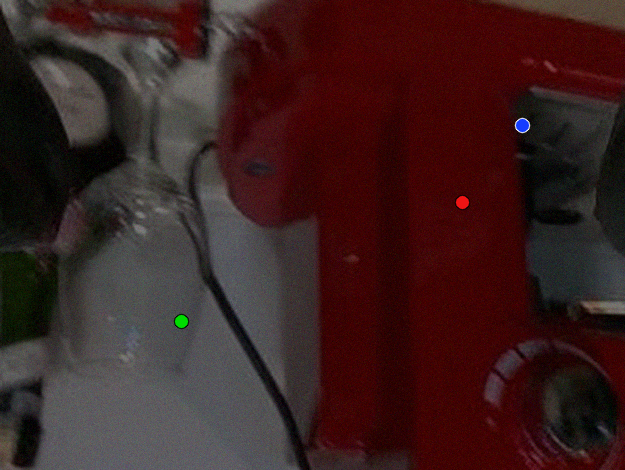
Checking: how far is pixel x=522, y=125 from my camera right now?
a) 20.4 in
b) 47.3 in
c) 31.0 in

a

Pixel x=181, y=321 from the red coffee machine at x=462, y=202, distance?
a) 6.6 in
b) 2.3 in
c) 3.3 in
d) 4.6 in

a

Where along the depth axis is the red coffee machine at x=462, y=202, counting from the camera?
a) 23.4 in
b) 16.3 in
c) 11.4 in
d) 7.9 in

b

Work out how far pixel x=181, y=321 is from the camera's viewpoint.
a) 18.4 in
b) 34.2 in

a

